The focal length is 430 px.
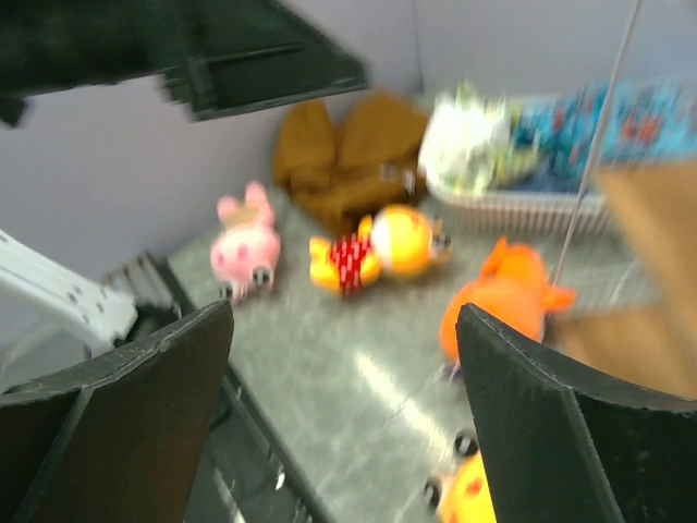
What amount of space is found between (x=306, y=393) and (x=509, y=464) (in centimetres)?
48.9

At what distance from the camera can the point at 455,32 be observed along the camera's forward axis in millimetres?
856

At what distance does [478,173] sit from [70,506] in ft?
2.068

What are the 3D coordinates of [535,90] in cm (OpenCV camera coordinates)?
(33.7, -31.8, 80.2)

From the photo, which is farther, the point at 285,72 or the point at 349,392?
the point at 349,392

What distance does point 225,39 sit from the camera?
7.52 inches

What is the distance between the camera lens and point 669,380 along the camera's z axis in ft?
1.534

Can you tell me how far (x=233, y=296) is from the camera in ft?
2.161

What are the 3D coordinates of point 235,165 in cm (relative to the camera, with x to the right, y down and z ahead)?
(-23.5, -18.3, 82.9)

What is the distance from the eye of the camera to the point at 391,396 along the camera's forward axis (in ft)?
1.754

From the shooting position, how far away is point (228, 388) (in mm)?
589

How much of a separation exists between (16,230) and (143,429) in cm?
74.0

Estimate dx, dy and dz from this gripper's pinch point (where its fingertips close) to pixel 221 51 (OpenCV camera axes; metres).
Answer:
(-0.056, -0.112, 0.043)

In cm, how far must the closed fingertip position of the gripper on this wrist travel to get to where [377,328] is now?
46.0

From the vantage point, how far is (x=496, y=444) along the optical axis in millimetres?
108

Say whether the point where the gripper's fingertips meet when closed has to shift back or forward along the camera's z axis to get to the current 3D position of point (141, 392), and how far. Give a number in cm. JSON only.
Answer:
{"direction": "back", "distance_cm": 5.9}

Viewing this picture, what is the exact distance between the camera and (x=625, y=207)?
0.336 meters

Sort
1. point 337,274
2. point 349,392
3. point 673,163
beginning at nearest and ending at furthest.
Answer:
point 673,163
point 349,392
point 337,274

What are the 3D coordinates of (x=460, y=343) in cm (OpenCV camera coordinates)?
(3.5, 2.9, 14.6)

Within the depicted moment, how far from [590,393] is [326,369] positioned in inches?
20.74

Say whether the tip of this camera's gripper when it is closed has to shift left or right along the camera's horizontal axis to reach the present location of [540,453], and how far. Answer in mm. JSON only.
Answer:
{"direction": "right", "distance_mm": 41}

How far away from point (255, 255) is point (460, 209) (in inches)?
12.45

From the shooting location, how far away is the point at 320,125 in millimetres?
804

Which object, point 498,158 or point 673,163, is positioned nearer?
point 673,163

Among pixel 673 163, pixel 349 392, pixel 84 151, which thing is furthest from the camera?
pixel 84 151

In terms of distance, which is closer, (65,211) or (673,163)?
(673,163)

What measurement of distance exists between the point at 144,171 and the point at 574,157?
0.678m
